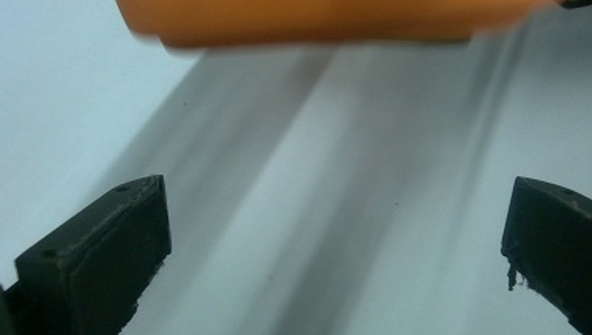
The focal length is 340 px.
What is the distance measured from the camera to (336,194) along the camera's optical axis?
0.178 m

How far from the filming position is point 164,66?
20.2cm

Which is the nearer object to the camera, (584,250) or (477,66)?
(584,250)

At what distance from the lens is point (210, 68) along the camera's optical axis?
20.3 centimetres

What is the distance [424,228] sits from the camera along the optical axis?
17.4 centimetres

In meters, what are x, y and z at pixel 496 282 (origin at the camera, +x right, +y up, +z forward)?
(0.100, -0.057, 0.166)

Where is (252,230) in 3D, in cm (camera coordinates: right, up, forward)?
(-2.1, -3.1, 16.8)

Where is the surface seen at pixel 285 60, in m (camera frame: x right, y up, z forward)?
(-0.006, 0.065, 0.208)

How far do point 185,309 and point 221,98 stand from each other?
0.111 metres

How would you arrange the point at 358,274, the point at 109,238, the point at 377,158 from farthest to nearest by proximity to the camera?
1. the point at 377,158
2. the point at 358,274
3. the point at 109,238

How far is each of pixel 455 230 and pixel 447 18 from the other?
0.106m

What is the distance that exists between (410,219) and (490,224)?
0.144 ft

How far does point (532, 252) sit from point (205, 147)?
0.497 feet

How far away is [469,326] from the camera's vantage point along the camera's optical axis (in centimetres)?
15.8

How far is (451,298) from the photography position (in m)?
0.162

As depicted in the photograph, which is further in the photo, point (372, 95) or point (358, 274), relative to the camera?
point (372, 95)

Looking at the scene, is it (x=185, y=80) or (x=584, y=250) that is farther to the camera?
(x=185, y=80)

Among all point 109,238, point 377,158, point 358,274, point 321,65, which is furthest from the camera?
point 321,65

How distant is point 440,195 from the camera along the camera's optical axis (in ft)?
0.596

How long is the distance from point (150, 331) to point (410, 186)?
0.143 metres

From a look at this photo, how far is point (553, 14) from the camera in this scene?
23.8 centimetres

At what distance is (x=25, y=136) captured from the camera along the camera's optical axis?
181 millimetres

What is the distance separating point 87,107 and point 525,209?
0.676 ft
